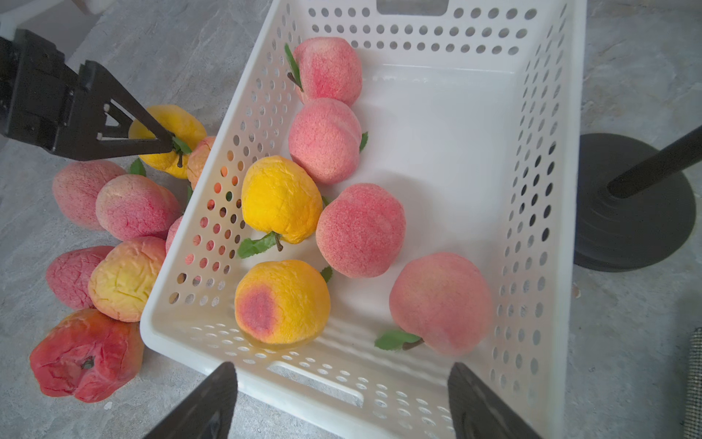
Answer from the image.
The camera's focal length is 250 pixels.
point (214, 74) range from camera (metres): 0.36
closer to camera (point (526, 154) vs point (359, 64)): point (526, 154)
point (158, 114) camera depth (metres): 0.25
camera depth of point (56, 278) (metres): 0.23
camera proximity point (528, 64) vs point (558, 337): point (558, 337)
